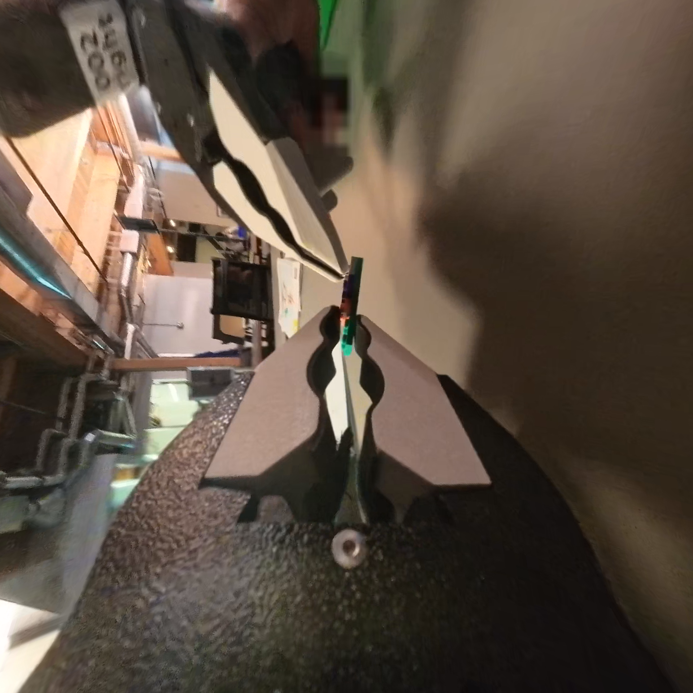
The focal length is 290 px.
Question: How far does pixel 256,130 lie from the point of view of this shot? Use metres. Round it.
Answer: around 0.13 m

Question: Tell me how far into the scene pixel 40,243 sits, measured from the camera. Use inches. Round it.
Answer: around 110 in

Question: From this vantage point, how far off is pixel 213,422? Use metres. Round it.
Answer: around 0.08 m

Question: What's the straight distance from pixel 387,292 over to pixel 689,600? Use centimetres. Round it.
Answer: around 15 cm

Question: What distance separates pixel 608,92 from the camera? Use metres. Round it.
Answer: around 0.07 m

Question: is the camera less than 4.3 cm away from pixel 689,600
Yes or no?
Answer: no

